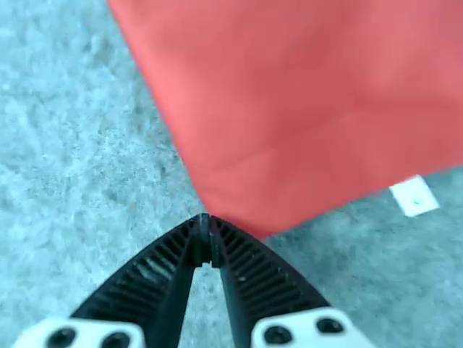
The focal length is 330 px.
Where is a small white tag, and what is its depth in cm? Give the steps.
Position in the image: (414, 196)
Edge pixels: (398, 203), (431, 190)
Apparent span = sqrt((431 - 398)^2 + (203 - 190)^2) = 35 px
Actual span: about 1.8 cm
Depth = focal length * actual span / apparent span = 330 * 1.8 / 35 = 17.0 cm
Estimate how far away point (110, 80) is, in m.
0.153
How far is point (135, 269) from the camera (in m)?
0.097
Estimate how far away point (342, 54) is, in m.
0.152
